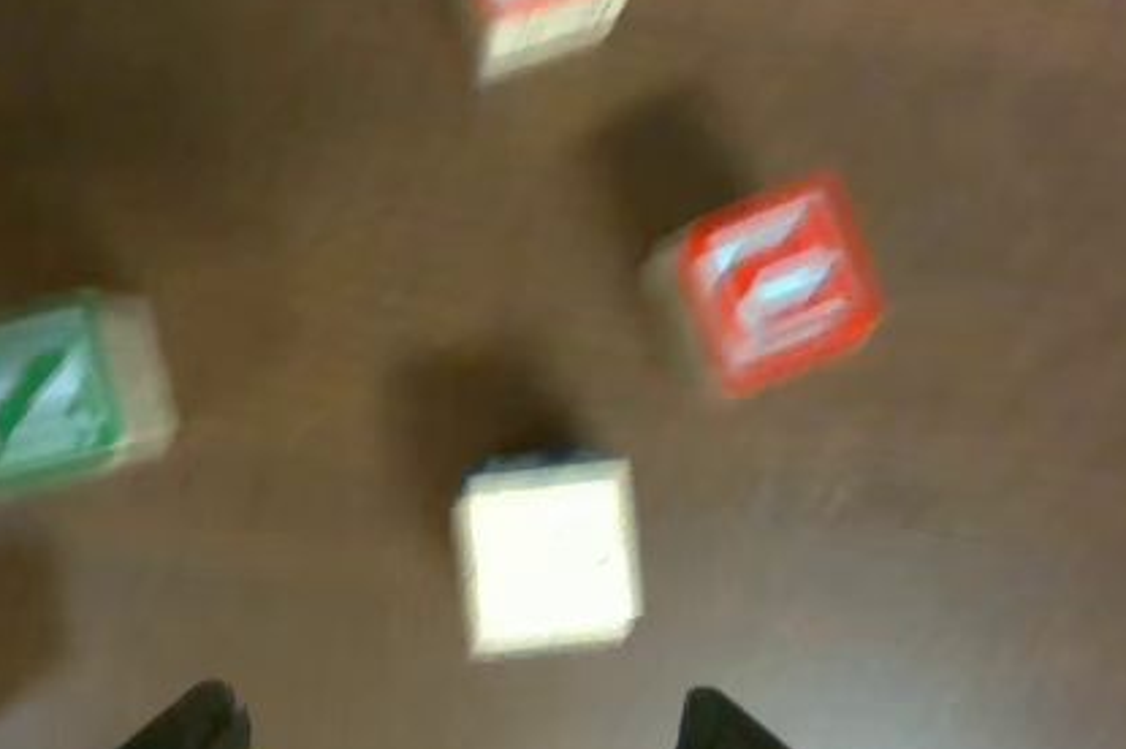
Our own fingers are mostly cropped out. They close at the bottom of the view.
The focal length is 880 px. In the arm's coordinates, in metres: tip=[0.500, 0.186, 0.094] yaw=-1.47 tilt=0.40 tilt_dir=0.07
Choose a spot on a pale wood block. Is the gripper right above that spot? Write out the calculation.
Pale wood block: pixel (544, 552)
Going straight down, the gripper lands at: (448, 548)
Offset right in the picture ≈ 0.018 m
Offset up in the picture ≈ 0.005 m
Picture right, in the arm's axes = (cos(yaw), sin(yaw)) = (cos(-1.47), sin(-1.47)) = (0.101, -0.995)
Picture up, in the arm's axes = (-sin(yaw), cos(yaw)) = (0.995, 0.101)
Move = offset right * picture right + offset up * picture up = 0.018 * (0.101, -0.995) + 0.005 * (0.995, 0.101) = (0.007, -0.017) m
Goal = tip + move = (0.500, 0.186) + (0.007, -0.017) = (0.507, 0.169) m
Length of the move = sqrt(0.007^2 + (-0.017)^2) = 0.018 m
Lined up (within 0.02 m)? 0.018 < 0.02, so yes
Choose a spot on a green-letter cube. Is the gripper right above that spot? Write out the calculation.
Green-letter cube: pixel (58, 392)
Going straight down, the gripper lands at: (448, 548)
Offset right in the picture ≈ -0.074 m
Offset up in the picture ≈ 0.035 m
Picture right, in the arm's axes = (cos(yaw), sin(yaw)) = (cos(-1.47), sin(-1.47)) = (0.101, -0.995)
Picture up, in the arm's axes = (-sin(yaw), cos(yaw)) = (0.995, 0.101)
Move = offset right * picture right + offset up * picture up = -0.074 * (0.101, -0.995) + 0.035 * (0.995, 0.101) = (0.027, 0.077) m
Goal = tip + move = (0.500, 0.186) + (0.027, 0.077) = (0.527, 0.263) m
Length of the move = sqrt(0.027^2 + 0.077^2) = 0.082 m
Lined up (within 0.02 m)? 0.082 >= 0.02, so no
